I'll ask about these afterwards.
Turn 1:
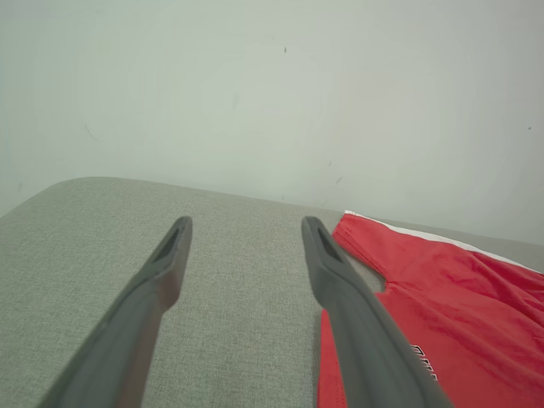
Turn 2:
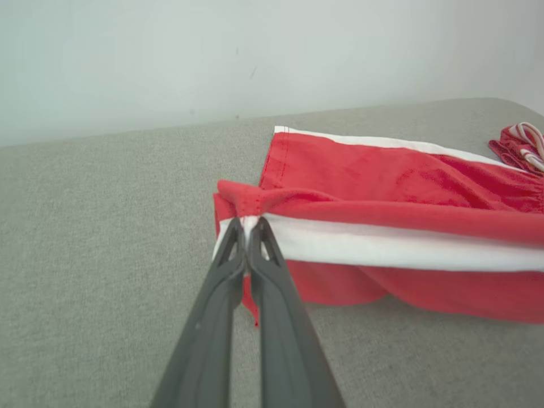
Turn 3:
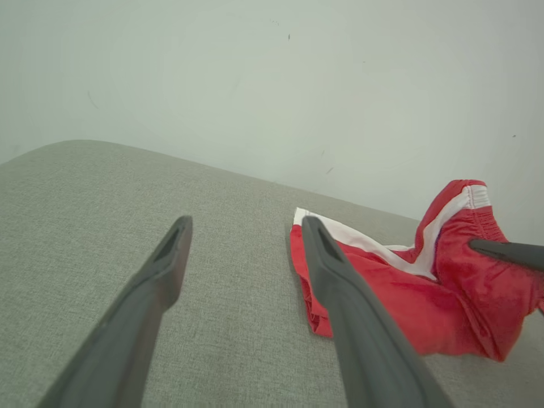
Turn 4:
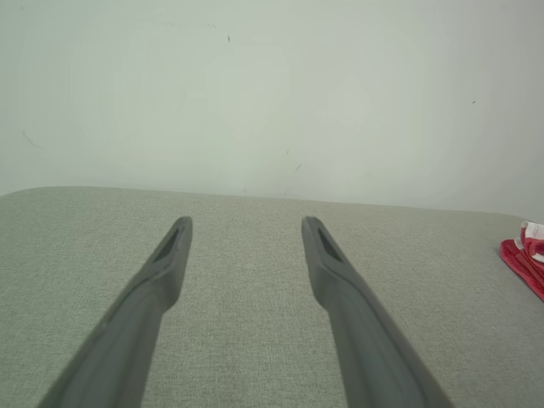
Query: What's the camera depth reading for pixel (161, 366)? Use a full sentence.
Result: Seen from the camera, pixel (161, 366) lies at a depth of 19.9 cm.
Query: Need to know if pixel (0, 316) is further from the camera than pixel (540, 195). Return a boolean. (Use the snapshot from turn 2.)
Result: False
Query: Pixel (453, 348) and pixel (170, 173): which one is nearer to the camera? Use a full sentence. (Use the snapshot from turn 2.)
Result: Of pixel (453, 348) and pixel (170, 173), the one in front from the camera's view is pixel (453, 348).
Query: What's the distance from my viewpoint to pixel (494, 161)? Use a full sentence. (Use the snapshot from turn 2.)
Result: From the lens, pixel (494, 161) is about 34.3 cm away.
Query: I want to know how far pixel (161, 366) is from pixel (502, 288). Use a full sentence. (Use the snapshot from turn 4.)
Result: Between pixel (161, 366) and pixel (502, 288), the distance is 39.4 cm.
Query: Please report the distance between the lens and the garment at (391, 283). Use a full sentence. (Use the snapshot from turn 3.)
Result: The z-distance from the camera to the garment at (391, 283) is 27.0 cm.
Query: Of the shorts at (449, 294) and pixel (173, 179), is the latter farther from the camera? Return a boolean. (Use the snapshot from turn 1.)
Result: True
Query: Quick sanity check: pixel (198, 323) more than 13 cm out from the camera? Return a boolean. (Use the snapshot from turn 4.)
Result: True
